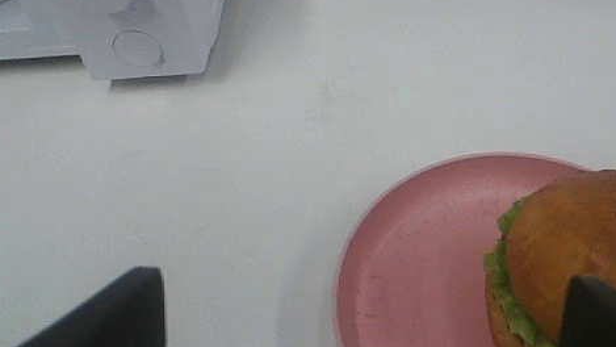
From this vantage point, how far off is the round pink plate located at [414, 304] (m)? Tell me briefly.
About 0.370 meters from the camera.
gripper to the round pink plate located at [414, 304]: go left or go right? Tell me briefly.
Going by the photo, right.
